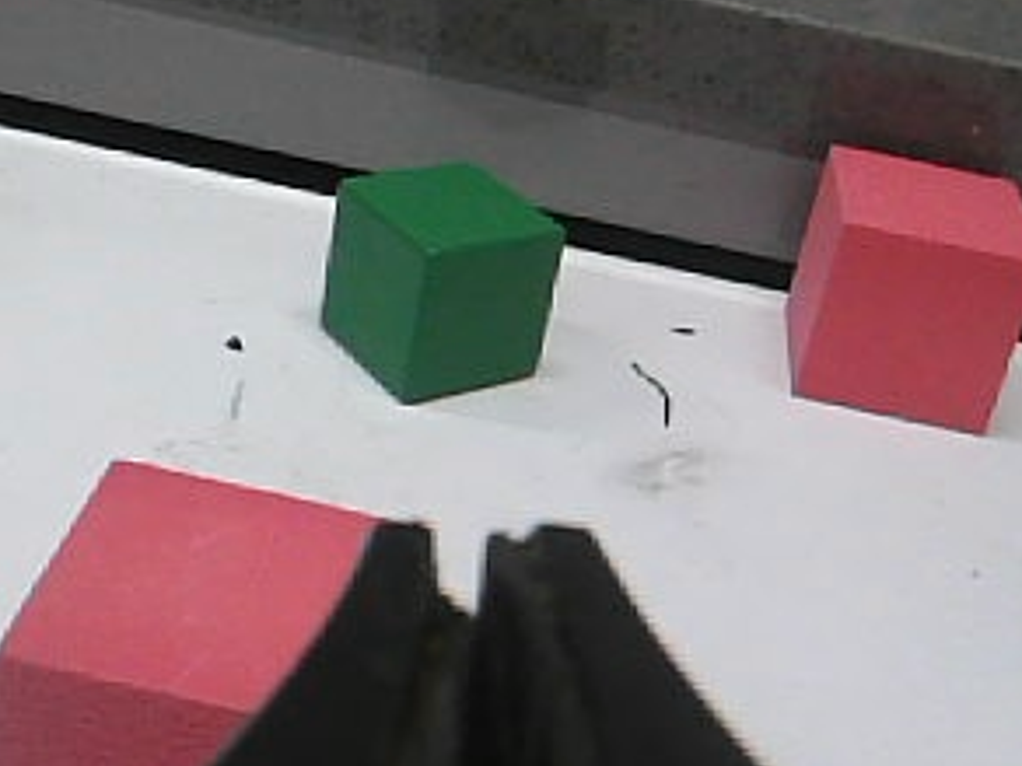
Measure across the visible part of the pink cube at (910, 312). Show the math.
Actual size ≈ 8.0 cm
Opposite edges: (889, 414), (942, 168)
Size in pixels = √((942 - 889)² + (414 - 168)²) = 252 px
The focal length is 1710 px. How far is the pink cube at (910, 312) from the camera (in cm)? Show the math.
Distance = focal length · actual size / size in pixels = 1710 · 8.0 / 252 = 54.3 cm
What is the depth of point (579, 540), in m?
0.12
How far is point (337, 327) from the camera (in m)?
0.50
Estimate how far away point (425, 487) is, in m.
0.45
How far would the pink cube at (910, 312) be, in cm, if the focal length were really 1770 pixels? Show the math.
Distance = focal length · actual size / size in pixels = 1770 · 8.0 / 252 = 56.2 cm
